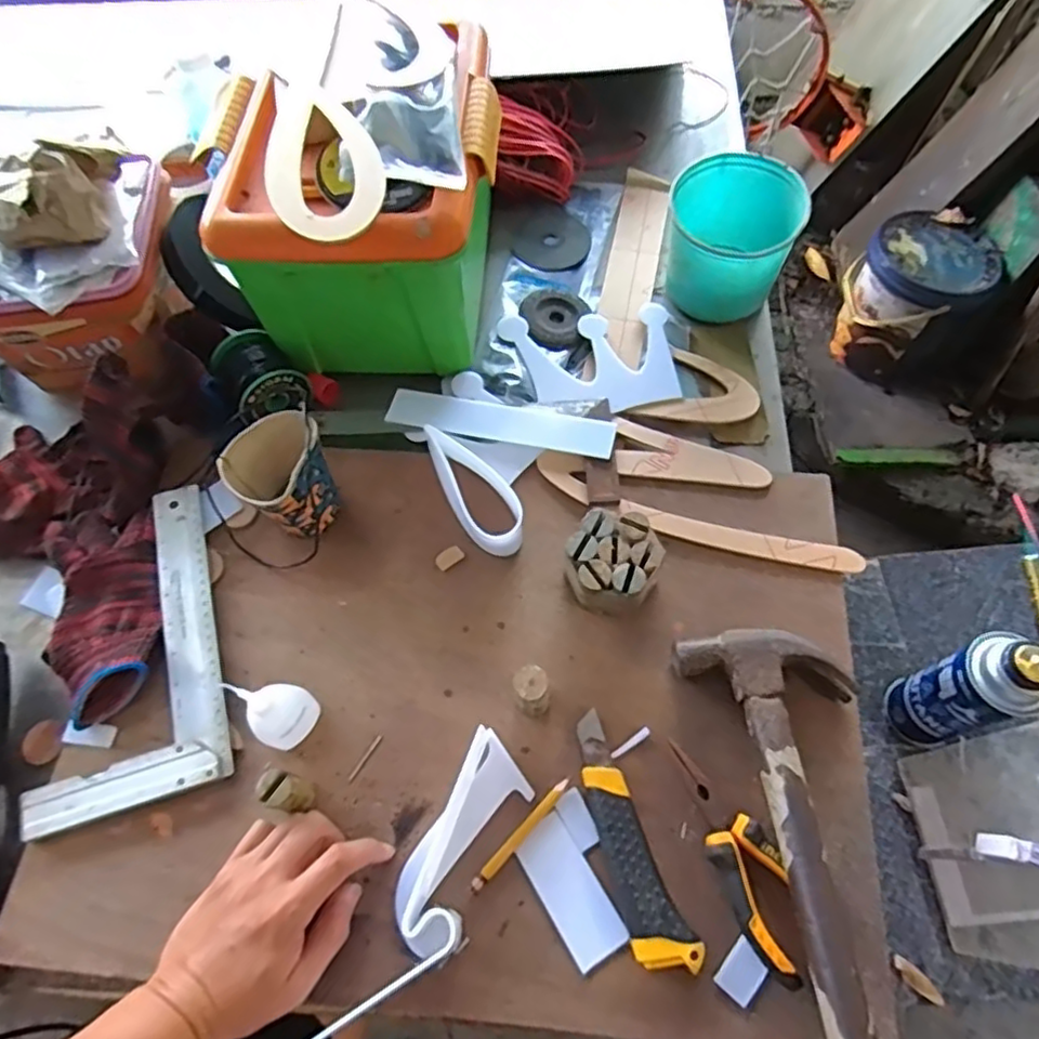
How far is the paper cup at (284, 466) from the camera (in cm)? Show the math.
Edge pixels: (298, 410), (298, 536)
True size across the view ≈ 10.4 cm
Size in pixels = 536 - 410 = 126 px
Focal length ≈ 690 px
Depth = focal length · true size / size in pixels = 690 · 10.4 / 126 = 57.0 cm
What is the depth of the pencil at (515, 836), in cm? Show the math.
Edge pixels: (569, 780), (472, 890)
True size across the view ≈ 10.4 cm
Size in pixels = √((569 - 472)² + (890 - 780)²) = 147 px
Depth = focal length · true size / size in pixels = 690 · 10.4 / 147 = 48.8 cm
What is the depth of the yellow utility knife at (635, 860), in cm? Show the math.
Edge pixels: (578, 721), (694, 975)
True size across the view ≈ 19.2 cm
Size in pixels = √((694 - 578)² + (975 - 721)²) = 279 px
Depth = focal length · true size / size in pixels = 690 · 19.2 / 279 = 47.5 cm
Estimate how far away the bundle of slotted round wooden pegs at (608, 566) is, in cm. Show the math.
Edge pixels: (607, 508), (608, 613)
True size across the view ≈ 8.4 cm
Size in pixels = √((608 - 607)² + (613 - 508)²) = 105 px
Depth = focal length · true size / size in pixels = 690 · 8.4 / 105 = 55.2 cm
